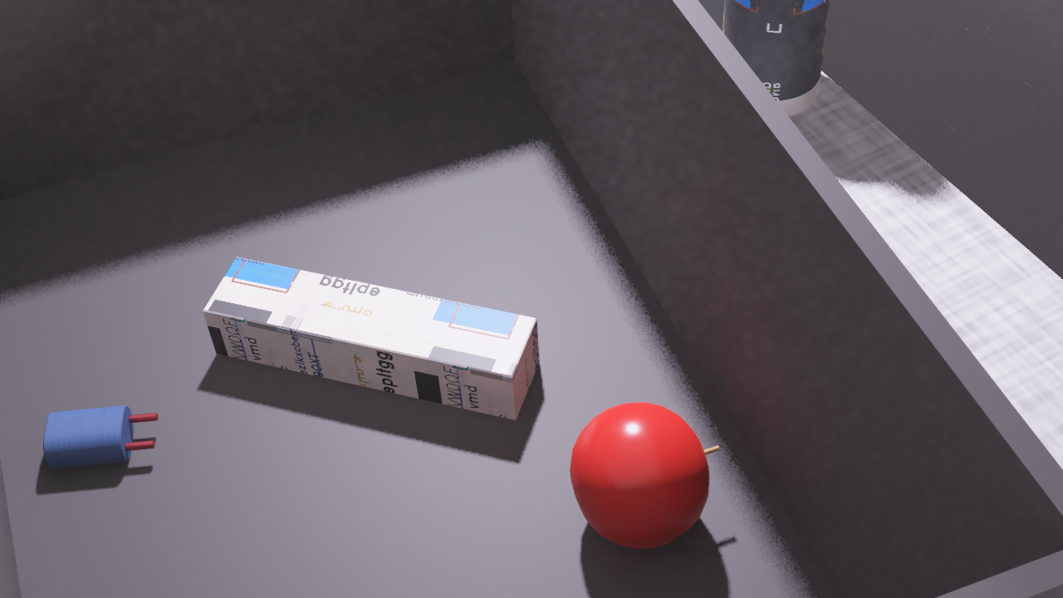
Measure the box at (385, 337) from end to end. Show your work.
Real span ~ 18.7 cm
Edges: (210, 299), (535, 371)
Apparent span = sqrt((535 - 210)**2 + (371 - 299)**2) = 333 px
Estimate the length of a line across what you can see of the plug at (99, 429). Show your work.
Real span ~ 3.1 cm
Edges: (98, 407), (103, 463)
Apparent span = sqrt((103 - 98)**2 + (463 - 407)**2) = 56 px
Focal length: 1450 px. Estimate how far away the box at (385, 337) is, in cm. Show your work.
Depth = focal length * real span / apparent span = 1450 * 18.7 / 333 = 81.4 cm
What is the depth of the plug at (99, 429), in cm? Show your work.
Depth = focal length * real span / apparent span = 1450 * 3.1 / 56 = 80.3 cm
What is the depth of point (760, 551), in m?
0.733
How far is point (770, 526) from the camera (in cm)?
74.3
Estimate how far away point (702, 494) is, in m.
0.706
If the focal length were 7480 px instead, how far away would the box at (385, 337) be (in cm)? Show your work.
Depth = focal length * real span / apparent span = 7480 * 18.7 / 333 = 420.0 cm
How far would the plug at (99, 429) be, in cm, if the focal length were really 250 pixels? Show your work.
Depth = focal length * real span / apparent span = 250 * 3.1 / 56 = 13.8 cm
